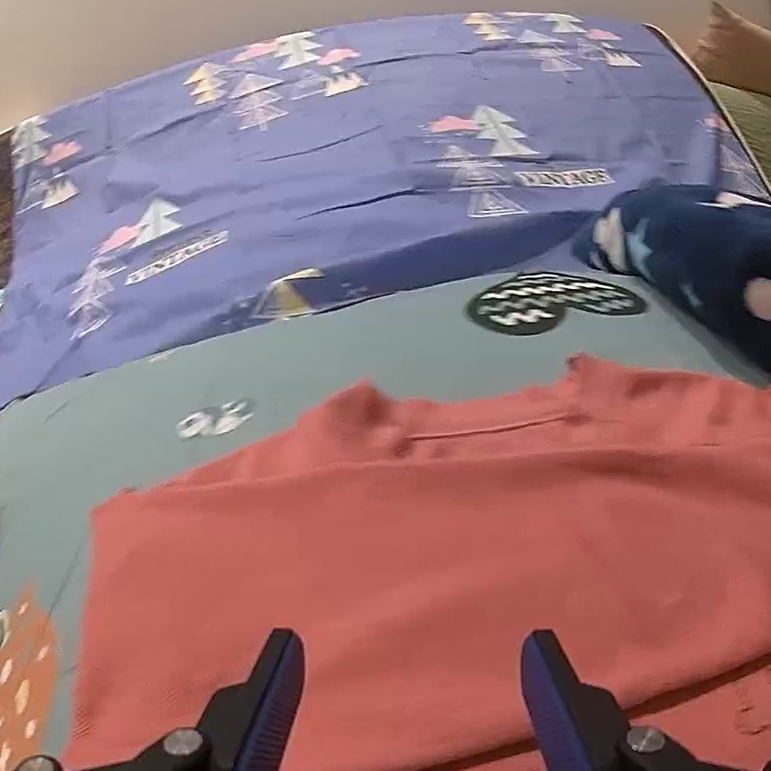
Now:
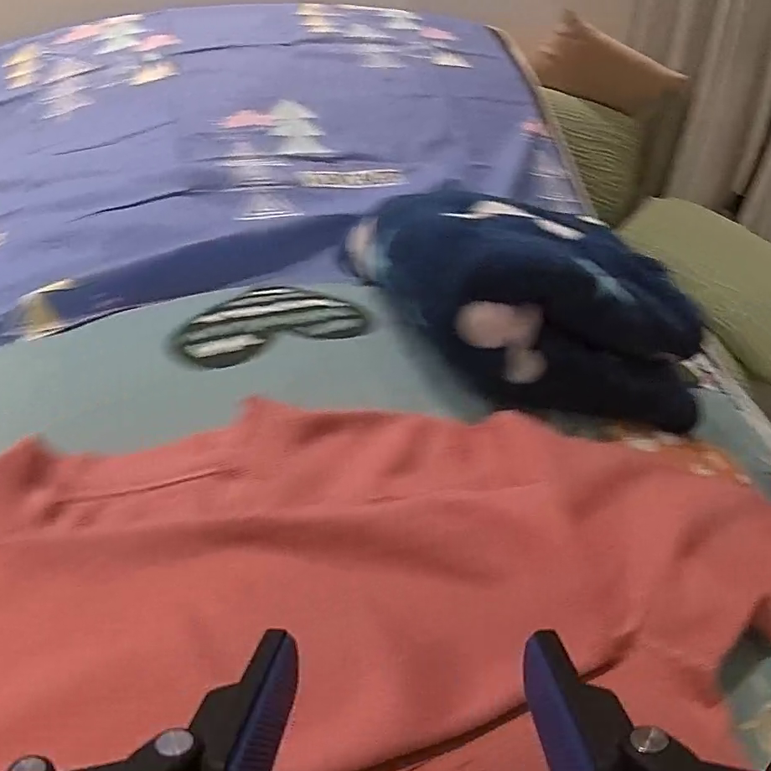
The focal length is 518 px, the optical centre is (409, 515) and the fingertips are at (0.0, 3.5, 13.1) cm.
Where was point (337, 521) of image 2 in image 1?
[687, 458]
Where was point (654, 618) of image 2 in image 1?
out of view
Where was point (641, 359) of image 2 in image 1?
out of view
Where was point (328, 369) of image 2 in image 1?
[628, 338]
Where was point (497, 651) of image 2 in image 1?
out of view
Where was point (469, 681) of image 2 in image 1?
out of view
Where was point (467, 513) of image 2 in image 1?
out of view
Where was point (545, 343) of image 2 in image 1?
out of view
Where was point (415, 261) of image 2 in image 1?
[681, 246]
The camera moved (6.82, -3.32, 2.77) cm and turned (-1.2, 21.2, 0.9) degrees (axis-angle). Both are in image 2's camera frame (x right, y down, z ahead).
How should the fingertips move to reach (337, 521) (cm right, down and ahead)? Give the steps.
Same point in image 1: (687, 458)
Lens distortion: too large to triangulate
Depth ≈ 20.4 cm
Right of the camera = (x − centre x) × depth ÷ focal length = (337 − 409) × 20.4 ÷ 518 = -2.8 cm
Down from the camera = (y − centre y) × depth ÷ focal length = (521 − 515) × 20.4 ÷ 518 = 0.2 cm
Offset = (right, down, depth) − fingertips = (-2.8, 0.2, 20.4) − (0.0, 3.5, 13.1) = (-2.8, -3.3, 7.3) cm
Between the fingers? no
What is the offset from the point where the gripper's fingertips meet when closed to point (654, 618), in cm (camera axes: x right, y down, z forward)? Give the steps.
Same point in image 1: out of view, so can't triangulate
Depth ≈ 19.0 cm
Right of the camera ≈ 9.9 cm
Down from the camera ≈ 4.2 cm
Offset = (right, down, depth) − fingertips = (9.9, 4.2, 19.0) − (0.0, 3.5, 13.1) = (9.9, 0.7, 5.9) cm
Between the fingers? no
